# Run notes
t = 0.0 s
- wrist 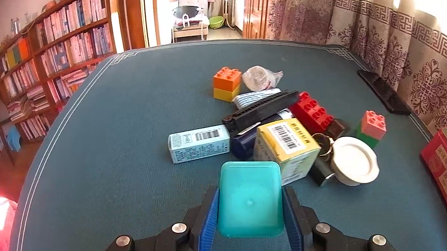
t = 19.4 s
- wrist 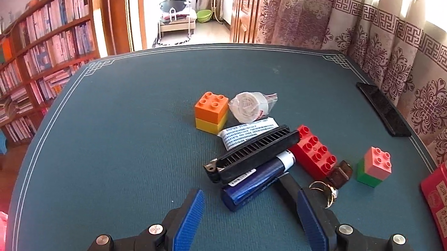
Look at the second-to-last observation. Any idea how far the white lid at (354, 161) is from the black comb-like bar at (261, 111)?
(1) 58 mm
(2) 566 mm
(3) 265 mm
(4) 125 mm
4
